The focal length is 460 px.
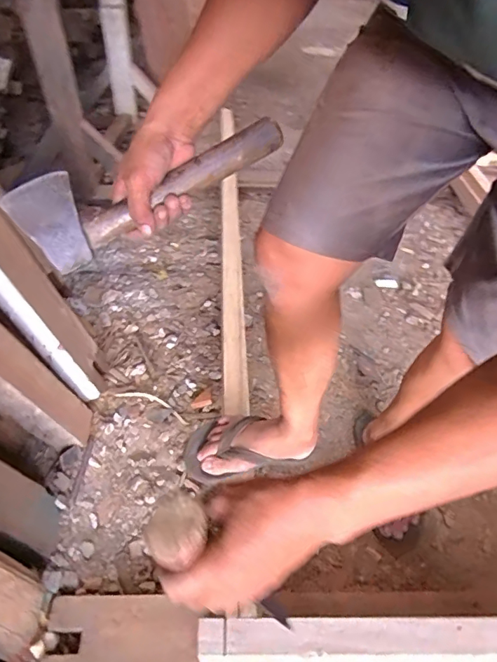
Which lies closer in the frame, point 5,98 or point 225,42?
point 225,42

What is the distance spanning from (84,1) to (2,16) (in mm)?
1036

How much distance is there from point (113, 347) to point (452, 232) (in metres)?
1.261

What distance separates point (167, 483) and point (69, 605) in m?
0.266

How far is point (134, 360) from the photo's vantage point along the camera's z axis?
115.7cm

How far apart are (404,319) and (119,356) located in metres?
0.805

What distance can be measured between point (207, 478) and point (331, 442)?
38.0cm

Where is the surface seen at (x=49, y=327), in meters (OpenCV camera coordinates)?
(-0.430, -0.008, 0.967)

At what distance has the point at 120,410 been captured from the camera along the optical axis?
1.053 m

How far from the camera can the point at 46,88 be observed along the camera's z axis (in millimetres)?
1404

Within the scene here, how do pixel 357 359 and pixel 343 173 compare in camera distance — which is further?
pixel 357 359

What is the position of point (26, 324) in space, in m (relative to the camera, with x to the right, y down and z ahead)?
(-0.445, -0.013, 0.897)

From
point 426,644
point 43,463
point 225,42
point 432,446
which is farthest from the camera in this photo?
point 43,463

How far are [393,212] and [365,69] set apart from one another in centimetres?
16.3

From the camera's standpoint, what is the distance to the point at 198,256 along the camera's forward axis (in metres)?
1.483

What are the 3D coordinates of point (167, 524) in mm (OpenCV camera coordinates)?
(-67, 158, 375)

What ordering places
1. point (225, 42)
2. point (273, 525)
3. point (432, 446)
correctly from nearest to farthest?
point (432, 446)
point (273, 525)
point (225, 42)

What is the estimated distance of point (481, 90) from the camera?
484 millimetres

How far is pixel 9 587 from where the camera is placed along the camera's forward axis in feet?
2.253

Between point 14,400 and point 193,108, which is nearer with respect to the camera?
point 193,108

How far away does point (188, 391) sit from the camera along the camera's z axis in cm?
110.2

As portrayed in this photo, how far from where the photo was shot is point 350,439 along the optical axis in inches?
41.83

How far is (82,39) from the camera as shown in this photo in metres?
2.388
